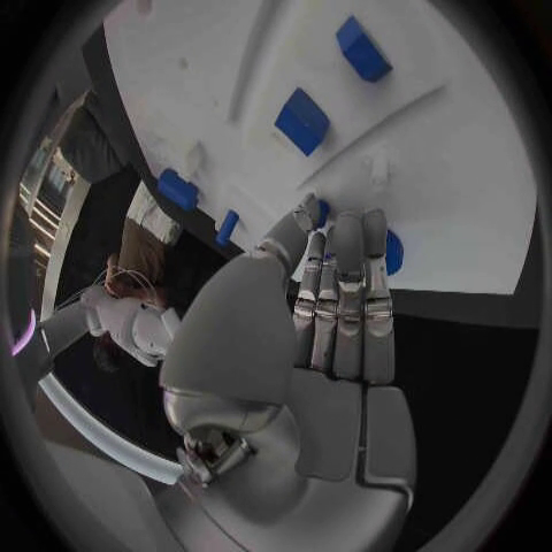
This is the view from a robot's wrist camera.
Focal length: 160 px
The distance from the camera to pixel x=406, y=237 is 101 mm.
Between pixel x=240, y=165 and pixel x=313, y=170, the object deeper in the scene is pixel x=240, y=165.
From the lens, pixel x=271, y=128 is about 82 mm away.
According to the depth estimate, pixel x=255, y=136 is 93 mm from the camera.
